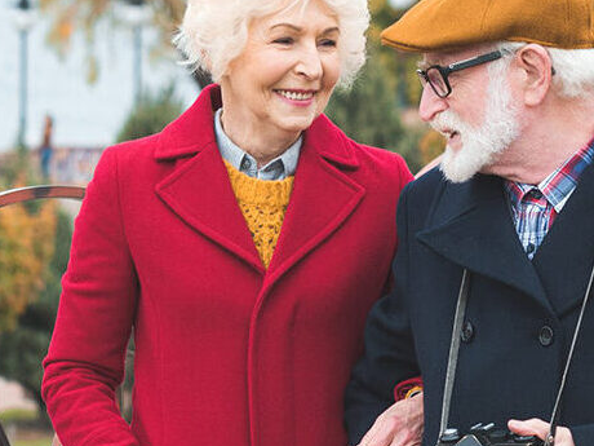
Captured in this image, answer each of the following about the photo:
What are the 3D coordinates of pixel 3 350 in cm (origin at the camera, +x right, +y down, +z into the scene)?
(-325, 141, 1565)

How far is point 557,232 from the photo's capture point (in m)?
2.09

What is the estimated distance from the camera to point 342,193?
2318 millimetres

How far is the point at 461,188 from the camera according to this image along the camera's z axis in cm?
222

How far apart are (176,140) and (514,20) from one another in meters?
0.61

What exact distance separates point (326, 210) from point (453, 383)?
0.36 m

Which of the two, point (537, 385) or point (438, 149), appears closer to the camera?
point (537, 385)

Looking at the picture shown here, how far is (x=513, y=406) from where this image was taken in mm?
2074

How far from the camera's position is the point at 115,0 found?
122ft

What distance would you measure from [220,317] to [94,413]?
0.88ft

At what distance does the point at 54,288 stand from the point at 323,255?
1335cm

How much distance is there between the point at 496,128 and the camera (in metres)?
2.09

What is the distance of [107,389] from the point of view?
2.35m

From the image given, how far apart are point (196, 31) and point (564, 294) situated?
2.39 ft

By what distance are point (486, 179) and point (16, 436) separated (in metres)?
15.2

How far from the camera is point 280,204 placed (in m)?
2.34

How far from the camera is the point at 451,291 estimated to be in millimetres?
2169

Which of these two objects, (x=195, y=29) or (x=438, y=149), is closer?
(x=195, y=29)

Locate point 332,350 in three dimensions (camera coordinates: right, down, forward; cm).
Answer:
(6, 21, 230)

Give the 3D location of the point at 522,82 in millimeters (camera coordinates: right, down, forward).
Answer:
(333, -208, 2091)
